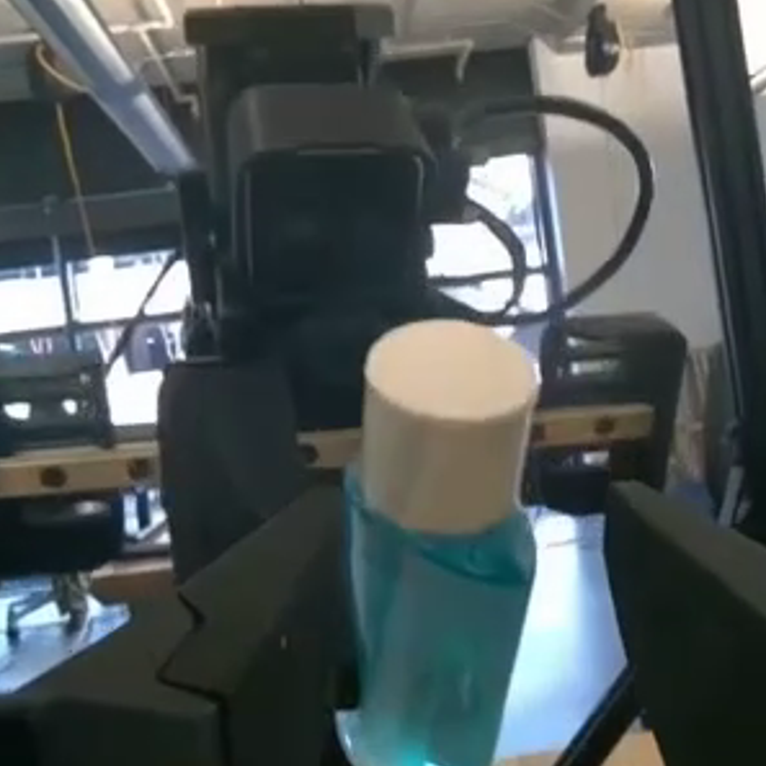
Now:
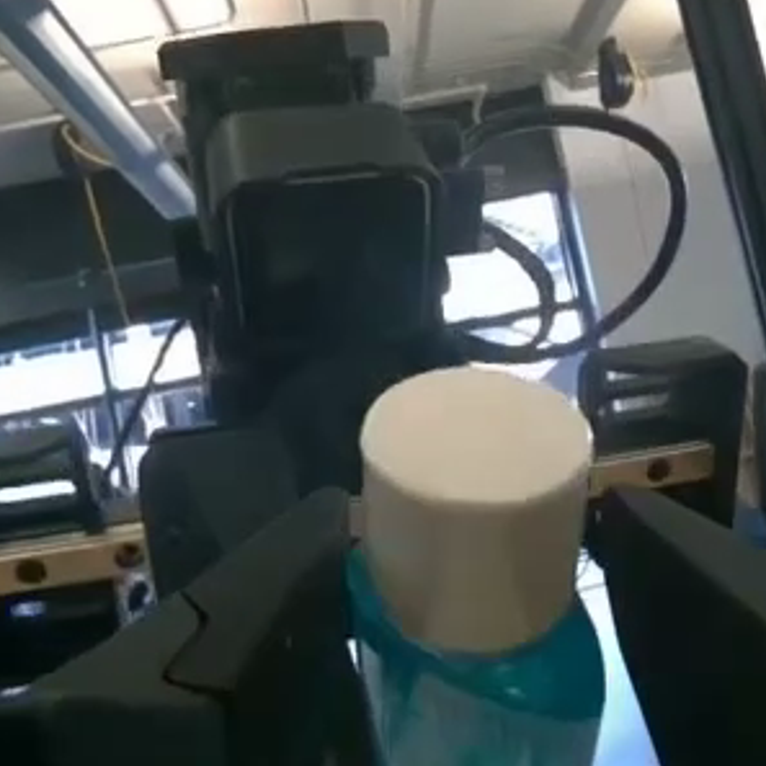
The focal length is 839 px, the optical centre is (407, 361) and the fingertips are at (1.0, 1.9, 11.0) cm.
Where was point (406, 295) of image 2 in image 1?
[394, 258]
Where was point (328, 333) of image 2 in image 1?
[325, 288]
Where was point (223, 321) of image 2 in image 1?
[231, 271]
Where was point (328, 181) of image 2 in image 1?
[334, 154]
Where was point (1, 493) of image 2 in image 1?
[24, 407]
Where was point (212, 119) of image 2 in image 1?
[233, 89]
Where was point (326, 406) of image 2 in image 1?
[319, 349]
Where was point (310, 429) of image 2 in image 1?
[306, 368]
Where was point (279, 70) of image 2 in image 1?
[295, 46]
